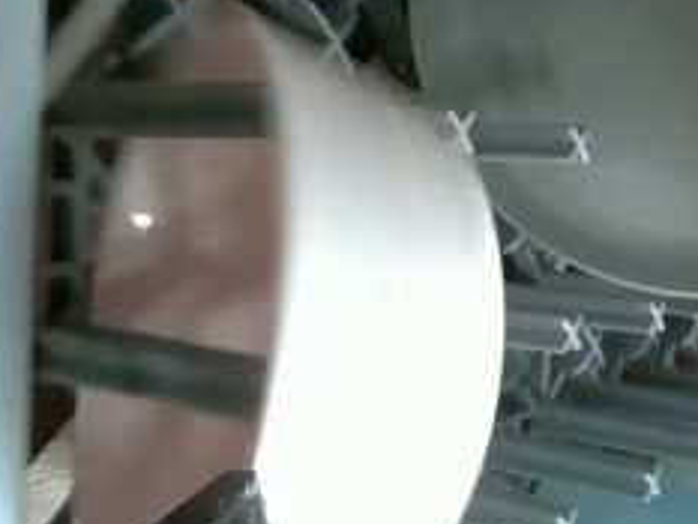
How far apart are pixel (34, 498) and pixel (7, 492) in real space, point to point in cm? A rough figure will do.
11 cm.
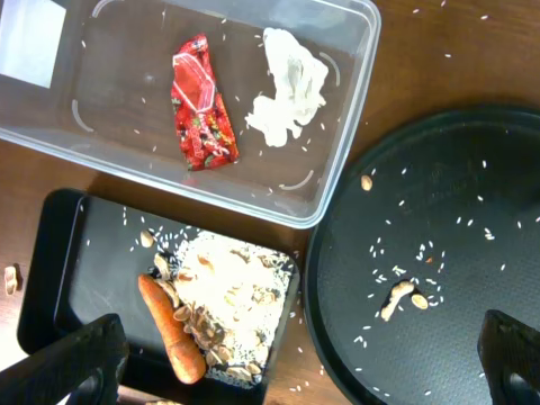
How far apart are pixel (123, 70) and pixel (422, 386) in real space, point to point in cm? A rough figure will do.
47 cm.
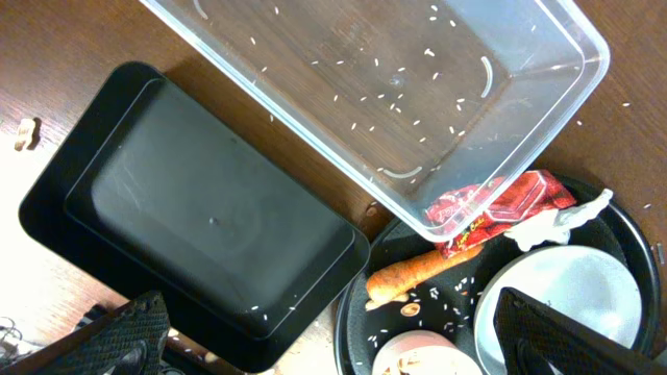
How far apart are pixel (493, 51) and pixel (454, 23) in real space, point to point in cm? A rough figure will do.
5 cm.
